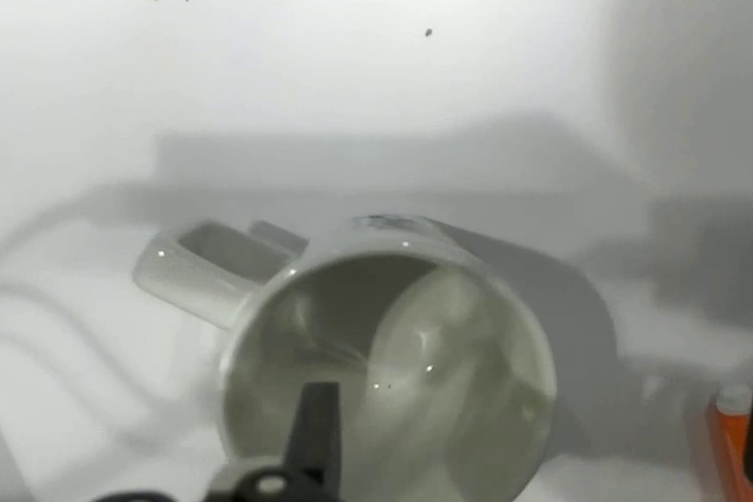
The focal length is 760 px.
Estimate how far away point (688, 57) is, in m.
0.27
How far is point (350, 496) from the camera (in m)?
0.25
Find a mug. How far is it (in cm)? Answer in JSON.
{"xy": [381, 314], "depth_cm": 29.0}
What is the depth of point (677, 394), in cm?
31.1
